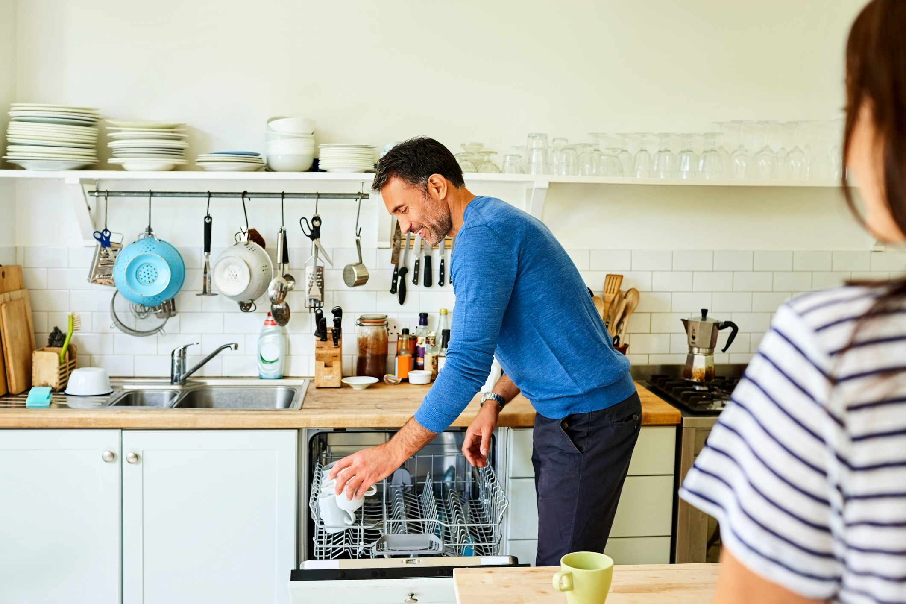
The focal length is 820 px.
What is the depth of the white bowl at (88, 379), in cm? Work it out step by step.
Opposite edges: (65, 392), (112, 390)
Real size parallel to the image plane ≈ 16.9 cm
Size in the image = √((112 - 65)² + (392 - 390)²) = 47 px
Distance from the camera = focal length × real size / size in the image = 820 × 16.9 / 47 = 294.9 cm
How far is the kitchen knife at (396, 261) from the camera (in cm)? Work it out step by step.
Opposite edges: (398, 221), (394, 294)
Real size parallel to the image plane ≈ 28.2 cm
Size in the image = √((398 - 394)² + (294 - 221)²) = 73 px
Distance from the camera = focal length × real size / size in the image = 820 × 28.2 / 73 = 316.8 cm
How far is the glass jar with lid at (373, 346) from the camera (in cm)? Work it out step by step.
Opposite edges: (371, 313), (371, 376)
Real size parallel to the image plane ≈ 24.3 cm
Size in the image = 376 - 313 = 63 px
Distance from the camera = focal length × real size / size in the image = 820 × 24.3 / 63 = 316.3 cm
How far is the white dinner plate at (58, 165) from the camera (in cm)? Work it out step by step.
Opposite edges: (7, 161), (97, 161)
Real size parallel to the image plane ≈ 32.2 cm
Size in the image = 97 - 7 = 90 px
Distance from the camera = focal length × real size / size in the image = 820 × 32.2 / 90 = 293.4 cm
